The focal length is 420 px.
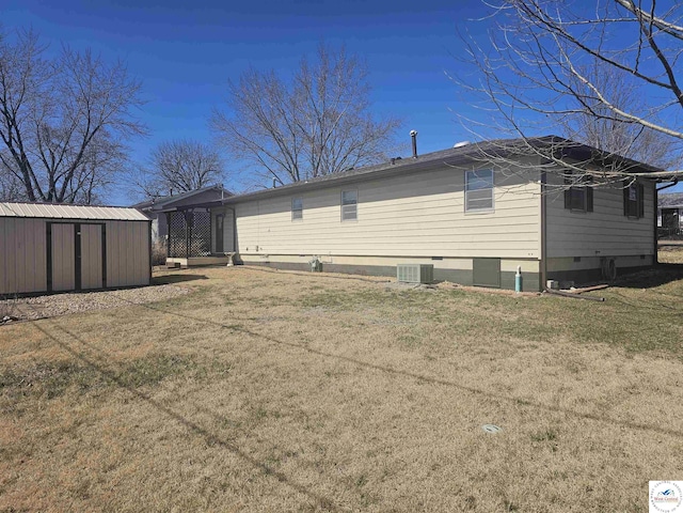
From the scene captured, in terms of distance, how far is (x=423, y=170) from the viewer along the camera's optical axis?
34.1ft

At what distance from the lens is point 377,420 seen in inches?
118

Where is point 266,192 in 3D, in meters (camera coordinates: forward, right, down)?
(15.51, -2.81, -2.37)

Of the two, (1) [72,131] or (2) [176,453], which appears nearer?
(2) [176,453]

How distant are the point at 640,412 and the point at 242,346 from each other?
3.84 m

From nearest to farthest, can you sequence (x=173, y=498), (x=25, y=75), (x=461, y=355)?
(x=173, y=498) < (x=461, y=355) < (x=25, y=75)

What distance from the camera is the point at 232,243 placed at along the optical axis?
18.3m

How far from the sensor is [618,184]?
11.0 metres

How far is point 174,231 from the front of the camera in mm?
20844

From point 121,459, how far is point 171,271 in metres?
13.3

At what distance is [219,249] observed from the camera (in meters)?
19.3

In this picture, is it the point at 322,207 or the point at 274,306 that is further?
the point at 322,207

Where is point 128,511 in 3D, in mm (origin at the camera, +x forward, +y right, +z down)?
(2039, -1044, 1248)

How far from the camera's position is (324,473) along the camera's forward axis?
7.73 ft

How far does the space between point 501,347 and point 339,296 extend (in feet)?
13.9

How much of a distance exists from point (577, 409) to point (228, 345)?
3.62 meters

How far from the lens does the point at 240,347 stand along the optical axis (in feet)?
15.9

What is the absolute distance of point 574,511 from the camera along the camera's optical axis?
6.62 ft

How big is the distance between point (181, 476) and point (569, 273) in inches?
357

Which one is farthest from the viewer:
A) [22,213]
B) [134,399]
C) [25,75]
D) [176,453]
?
[25,75]

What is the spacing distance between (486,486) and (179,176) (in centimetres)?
4479

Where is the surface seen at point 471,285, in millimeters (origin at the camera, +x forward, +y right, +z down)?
(9570, 2984, 675)
